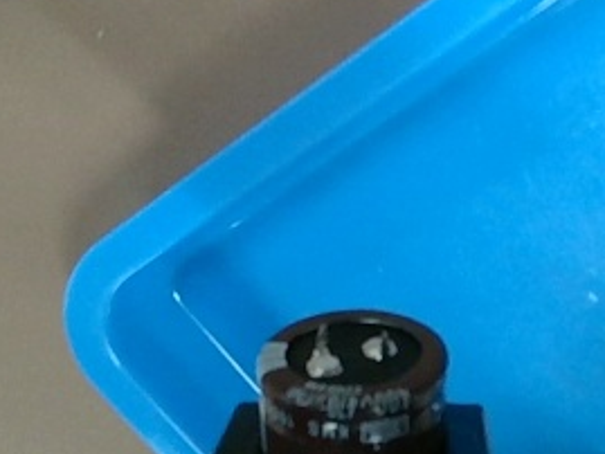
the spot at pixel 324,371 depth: 0.14 metres
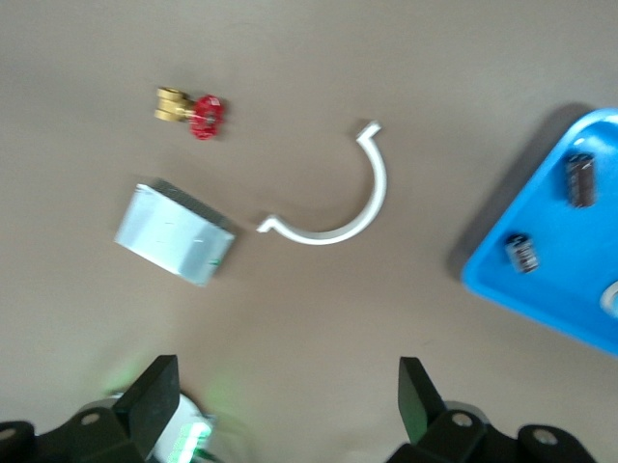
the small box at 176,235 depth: 0.49 metres
